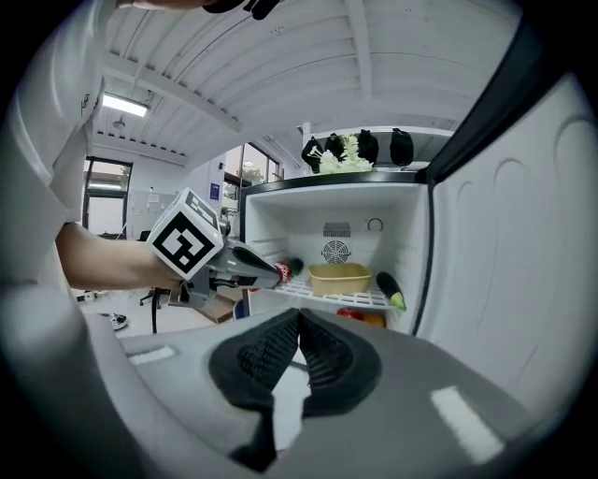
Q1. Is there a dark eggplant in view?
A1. Yes

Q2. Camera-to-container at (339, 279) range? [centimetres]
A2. Roughly 31.3 cm

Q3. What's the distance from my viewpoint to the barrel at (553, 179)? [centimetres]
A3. No barrel in this image

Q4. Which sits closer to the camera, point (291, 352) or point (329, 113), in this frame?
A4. Point (291, 352)

